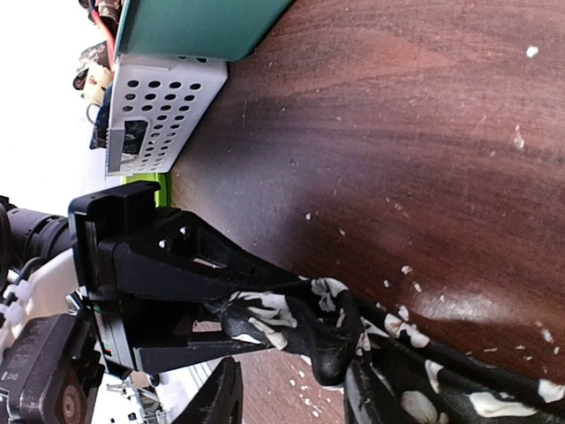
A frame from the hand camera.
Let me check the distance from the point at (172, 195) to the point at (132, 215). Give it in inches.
9.0 inches
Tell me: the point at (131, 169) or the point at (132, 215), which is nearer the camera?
the point at (132, 215)
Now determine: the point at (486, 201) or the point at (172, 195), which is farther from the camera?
the point at (172, 195)
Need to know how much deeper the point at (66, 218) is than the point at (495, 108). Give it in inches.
3.0 inches
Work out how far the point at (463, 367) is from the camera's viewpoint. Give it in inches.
2.9 inches
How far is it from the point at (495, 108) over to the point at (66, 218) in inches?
8.1 inches
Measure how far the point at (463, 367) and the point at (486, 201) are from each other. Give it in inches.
2.0 inches
